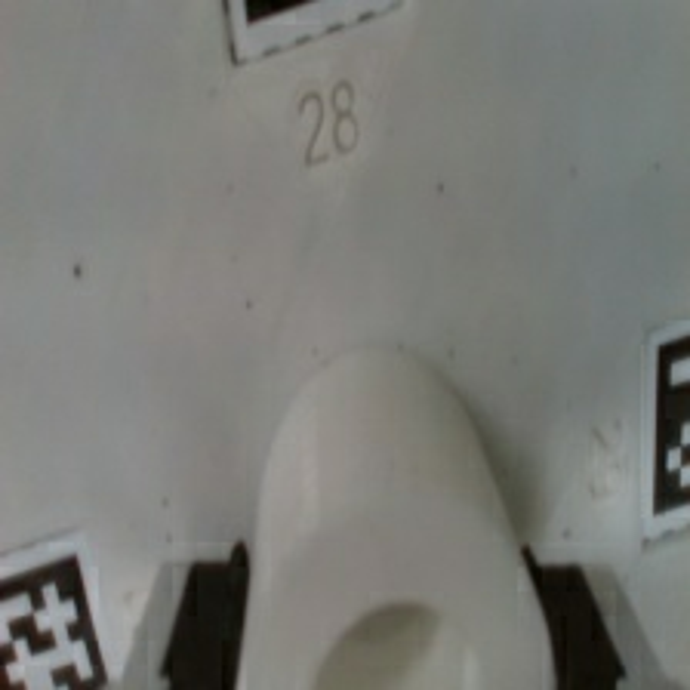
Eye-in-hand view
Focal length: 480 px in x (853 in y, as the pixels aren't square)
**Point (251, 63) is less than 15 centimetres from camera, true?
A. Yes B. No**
A

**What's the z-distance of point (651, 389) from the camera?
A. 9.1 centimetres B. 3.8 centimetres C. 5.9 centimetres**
A

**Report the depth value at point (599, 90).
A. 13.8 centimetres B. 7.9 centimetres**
B

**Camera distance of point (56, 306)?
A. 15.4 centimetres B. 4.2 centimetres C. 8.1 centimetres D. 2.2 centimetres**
C

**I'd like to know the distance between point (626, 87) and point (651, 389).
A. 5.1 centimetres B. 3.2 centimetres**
B

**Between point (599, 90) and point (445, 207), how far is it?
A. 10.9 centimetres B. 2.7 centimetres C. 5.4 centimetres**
B

